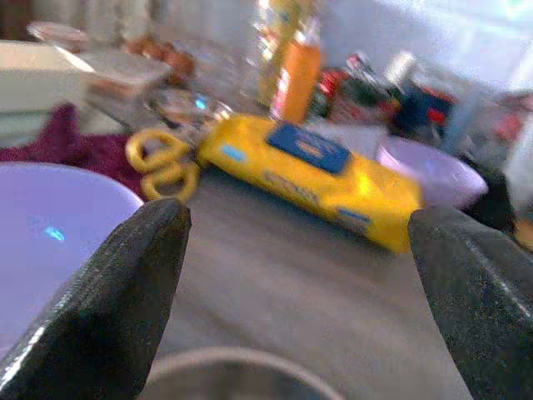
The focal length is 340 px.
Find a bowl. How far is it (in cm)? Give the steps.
Location: (448, 182)
Opposite edges: (381, 143), (473, 202)
Size in the image = sqrt((473 - 381)^2 + (202 - 143)^2) = 109 px
Actual size ≈ 13.3 cm
Depth = focal length * actual size / size in the image = 340 * 13.3 / 109 = 41.5 cm
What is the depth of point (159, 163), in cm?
30.4
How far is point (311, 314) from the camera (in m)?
0.25
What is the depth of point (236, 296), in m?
0.25
